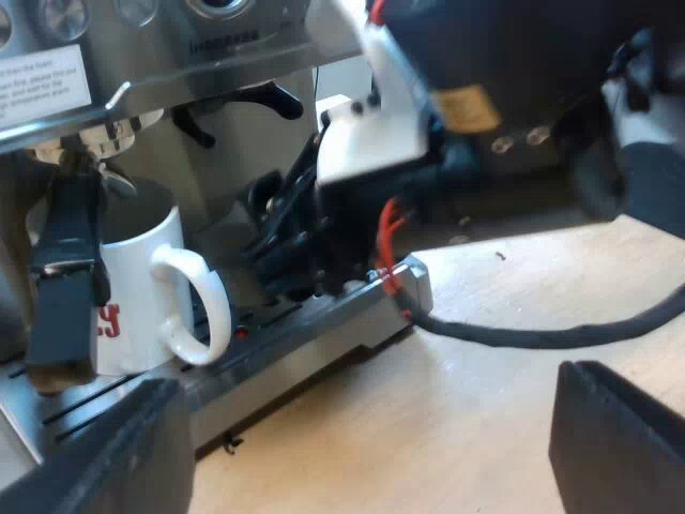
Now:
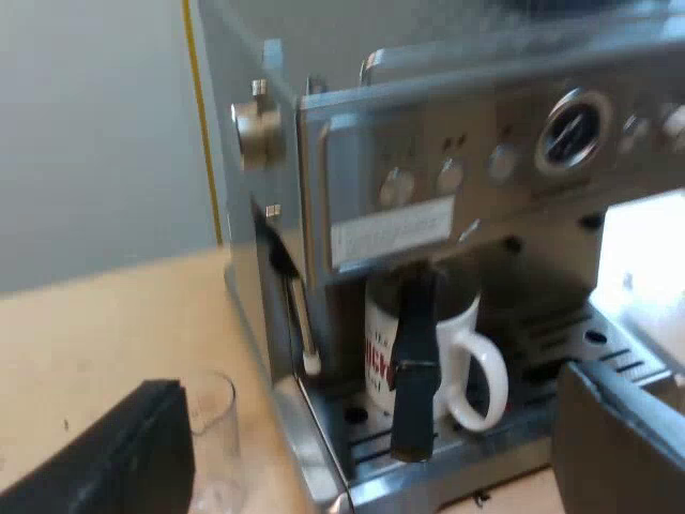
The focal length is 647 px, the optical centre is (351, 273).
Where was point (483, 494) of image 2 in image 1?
[233, 438]
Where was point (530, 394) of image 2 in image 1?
[268, 315]
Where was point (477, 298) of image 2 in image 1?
[174, 211]
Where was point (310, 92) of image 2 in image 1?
out of view
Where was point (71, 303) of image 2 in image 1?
out of view
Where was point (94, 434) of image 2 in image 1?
on the gripper
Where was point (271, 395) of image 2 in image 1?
out of view
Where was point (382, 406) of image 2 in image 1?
hidden
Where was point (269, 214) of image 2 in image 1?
out of view
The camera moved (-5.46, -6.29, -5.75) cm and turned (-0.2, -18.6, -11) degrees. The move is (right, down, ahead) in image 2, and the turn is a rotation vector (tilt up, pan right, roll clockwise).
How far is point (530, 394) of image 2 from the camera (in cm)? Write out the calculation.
Same point in image 1: (268, 315)
Lens distortion: small
Without the rotation = (268, 315) rotated by (0.2, 18.6, 11) degrees = (472, 317)
Disparity in y = 317 − 394 = -77 px
Pixels from centre = 317 − 273 = 44 px
Depth = (focal length × move down − pixels from centre × move ahead) / disparity = (647 × (-6.29) − 44 × (-5.75)) / (-77) = (-4069.63 − (-253)) / (-77) = -3816.63 / (-77) = 49.6 cm
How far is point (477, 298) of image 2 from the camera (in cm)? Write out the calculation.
Same point in image 1: (174, 211)
Lens distortion: small
Without the rotation = (174, 211) rotated by (0.2, 18.6, 11) degrees = (402, 199)
Disparity in y = 199 − 298 = -99 px
Pixels from centre = 199 − 273 = -74 px
Depth = (focal length × move down − pixels from centre × move ahead) / disparity = (647 × (-6.29) − (-74) × (-5.75)) / (-99) = (-4069.63 − 425.5) / (-99) = -4495.13 / (-99) = 45.4 cm
